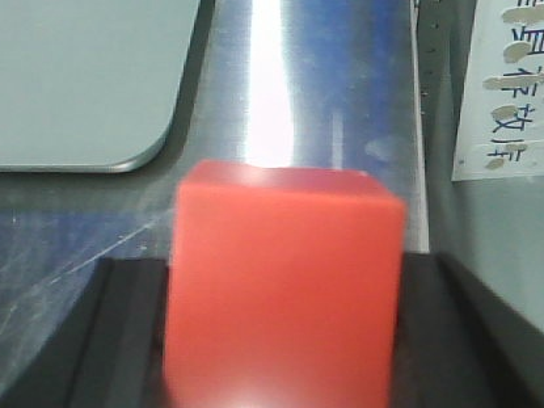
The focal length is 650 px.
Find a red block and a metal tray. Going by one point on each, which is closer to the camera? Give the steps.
Red block: pixel (286, 264), depth ≈ 9.4 cm
Metal tray: pixel (24, 30), depth ≈ 42.2 cm
Depths: 9.4 < 42.2
Closer: red block
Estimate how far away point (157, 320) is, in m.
0.096
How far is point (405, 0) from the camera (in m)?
0.409
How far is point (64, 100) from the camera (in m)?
0.381
